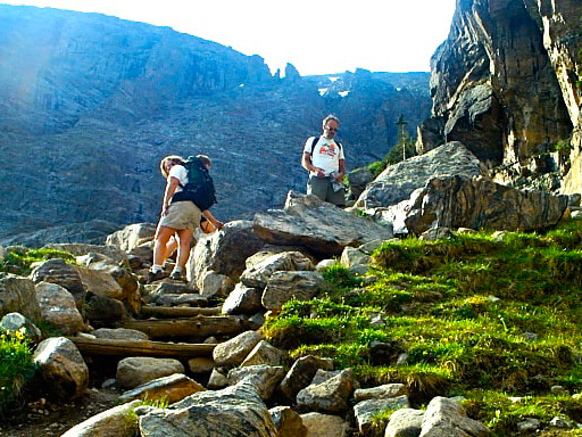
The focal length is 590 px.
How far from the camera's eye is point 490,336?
21.8 feet

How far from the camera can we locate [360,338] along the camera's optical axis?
706 cm

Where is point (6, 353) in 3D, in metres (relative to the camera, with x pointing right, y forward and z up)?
(-2.89, 6.06, -1.37)

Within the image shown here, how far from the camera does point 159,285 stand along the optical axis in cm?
1223

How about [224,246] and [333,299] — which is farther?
[224,246]

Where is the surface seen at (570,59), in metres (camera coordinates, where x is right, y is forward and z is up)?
(20.69, 43.76, 11.76)

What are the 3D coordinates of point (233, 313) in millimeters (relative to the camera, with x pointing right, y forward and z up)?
(-899, 9308, -1487)

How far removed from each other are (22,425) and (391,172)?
16930 millimetres

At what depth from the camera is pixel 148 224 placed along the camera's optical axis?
21.7m

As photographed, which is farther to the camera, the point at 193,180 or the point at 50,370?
the point at 193,180

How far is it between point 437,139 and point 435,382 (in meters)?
66.9

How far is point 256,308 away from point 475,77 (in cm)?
6315

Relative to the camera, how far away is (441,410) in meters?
4.61

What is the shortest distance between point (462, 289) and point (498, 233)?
78.8 inches

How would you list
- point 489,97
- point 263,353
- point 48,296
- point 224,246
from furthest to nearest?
point 489,97 > point 224,246 > point 48,296 > point 263,353

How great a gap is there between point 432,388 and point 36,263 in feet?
26.8

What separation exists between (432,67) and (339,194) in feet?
220

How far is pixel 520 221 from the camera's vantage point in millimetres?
11364

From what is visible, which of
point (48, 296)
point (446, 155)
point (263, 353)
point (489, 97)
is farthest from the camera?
point (489, 97)

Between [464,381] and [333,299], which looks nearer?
[464,381]

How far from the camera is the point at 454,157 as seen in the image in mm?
21464

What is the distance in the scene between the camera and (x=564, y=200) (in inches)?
455

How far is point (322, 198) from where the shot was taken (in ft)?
49.5
